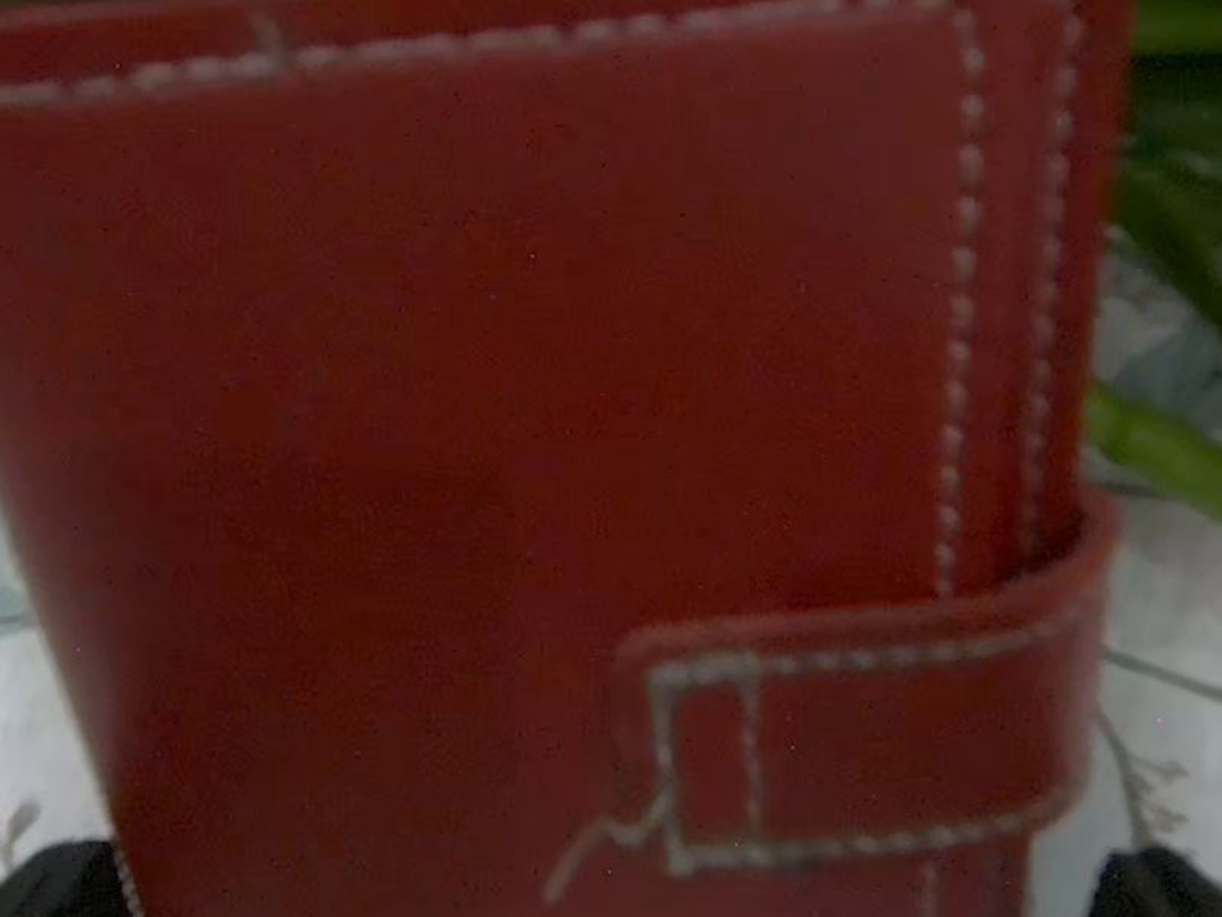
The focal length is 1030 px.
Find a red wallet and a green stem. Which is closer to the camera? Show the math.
Red wallet: at (513, 320), depth ≈ 6.4 cm
Green stem: at (1147, 441), depth ≈ 8.5 cm
Compare the depths: 6.4 < 8.5
Closer to the camera: red wallet
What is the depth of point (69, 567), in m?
0.07
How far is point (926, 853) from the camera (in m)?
0.08
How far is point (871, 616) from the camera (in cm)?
7.1
